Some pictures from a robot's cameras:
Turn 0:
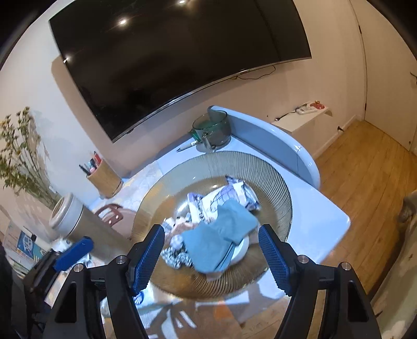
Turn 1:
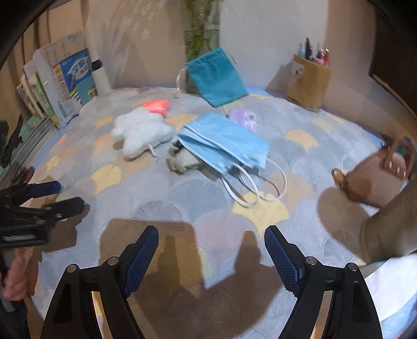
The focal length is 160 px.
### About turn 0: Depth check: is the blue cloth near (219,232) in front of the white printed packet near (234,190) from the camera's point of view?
yes

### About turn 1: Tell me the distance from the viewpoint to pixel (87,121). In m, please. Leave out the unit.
0.279

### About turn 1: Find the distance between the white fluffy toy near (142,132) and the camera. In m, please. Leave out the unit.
0.184

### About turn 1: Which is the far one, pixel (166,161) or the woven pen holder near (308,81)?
woven pen holder near (308,81)

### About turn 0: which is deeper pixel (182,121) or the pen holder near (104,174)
pixel (182,121)

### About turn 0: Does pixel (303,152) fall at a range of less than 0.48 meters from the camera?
yes

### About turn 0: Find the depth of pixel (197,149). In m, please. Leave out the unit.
0.492

